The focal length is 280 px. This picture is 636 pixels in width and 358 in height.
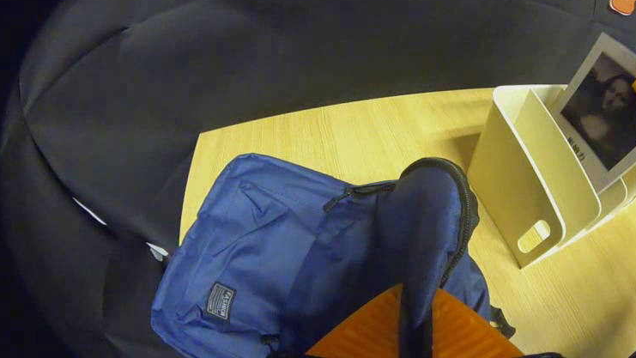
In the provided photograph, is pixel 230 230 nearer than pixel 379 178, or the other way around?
pixel 230 230

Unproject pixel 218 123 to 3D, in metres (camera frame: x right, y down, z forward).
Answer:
(-0.235, -0.138, 0.592)

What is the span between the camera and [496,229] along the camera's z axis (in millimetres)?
366

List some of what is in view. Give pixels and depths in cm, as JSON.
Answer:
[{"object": "wooden worktop", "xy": [341, 130], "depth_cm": 56.1}, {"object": "blue schoolbag", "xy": [245, 276], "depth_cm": 29.2}]

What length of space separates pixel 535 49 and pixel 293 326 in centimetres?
76.7

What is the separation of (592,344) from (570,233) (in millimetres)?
238

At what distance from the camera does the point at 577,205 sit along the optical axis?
0.249 meters

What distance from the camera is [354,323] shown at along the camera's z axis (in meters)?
0.099

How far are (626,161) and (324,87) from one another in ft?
1.803

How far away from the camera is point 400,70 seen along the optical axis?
514 millimetres

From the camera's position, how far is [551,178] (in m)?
0.298

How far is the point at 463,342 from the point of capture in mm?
72

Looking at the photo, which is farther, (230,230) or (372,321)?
(230,230)

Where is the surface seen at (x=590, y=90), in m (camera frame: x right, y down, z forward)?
(0.355, -0.147, 0.215)

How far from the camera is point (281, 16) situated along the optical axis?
37.7 cm

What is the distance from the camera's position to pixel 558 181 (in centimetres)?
28.4

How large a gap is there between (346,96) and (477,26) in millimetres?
327

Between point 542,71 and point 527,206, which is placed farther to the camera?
point 542,71
